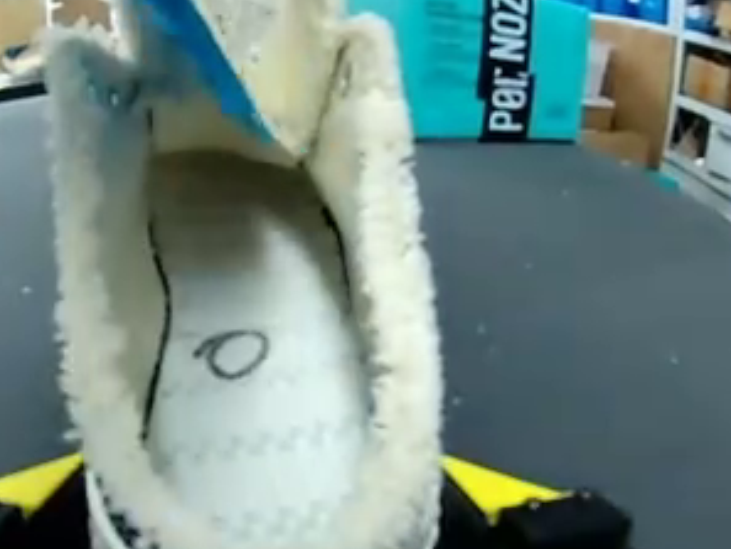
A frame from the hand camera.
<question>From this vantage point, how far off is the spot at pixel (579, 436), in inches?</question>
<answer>The spot at pixel (579, 436) sits about 5.7in away.</answer>
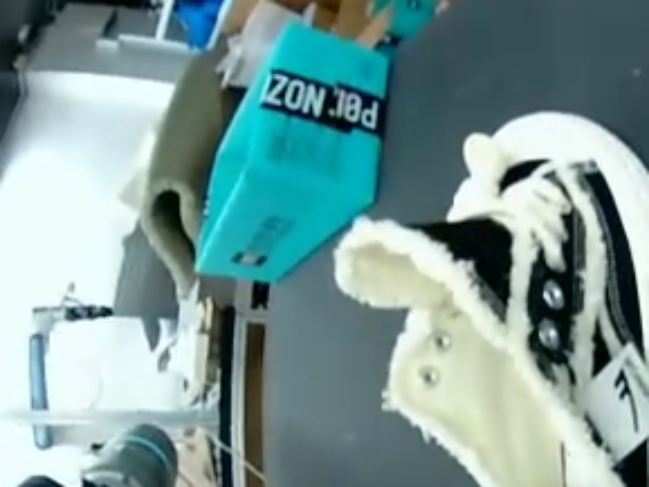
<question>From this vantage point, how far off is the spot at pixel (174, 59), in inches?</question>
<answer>The spot at pixel (174, 59) sits about 152.0in away.</answer>
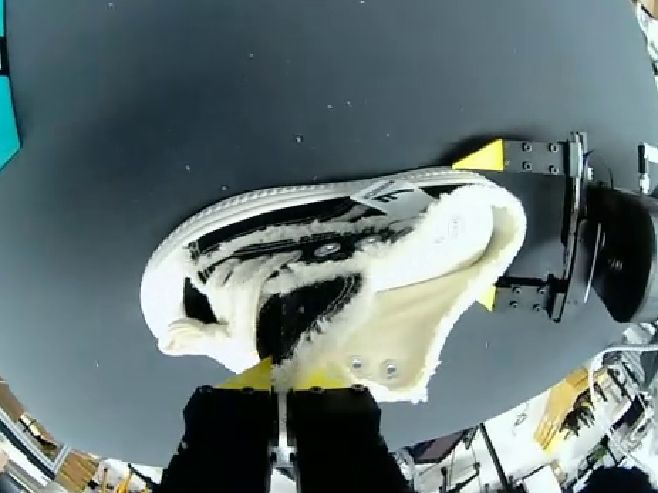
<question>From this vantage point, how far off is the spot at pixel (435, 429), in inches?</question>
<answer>The spot at pixel (435, 429) sits about 12.0in away.</answer>
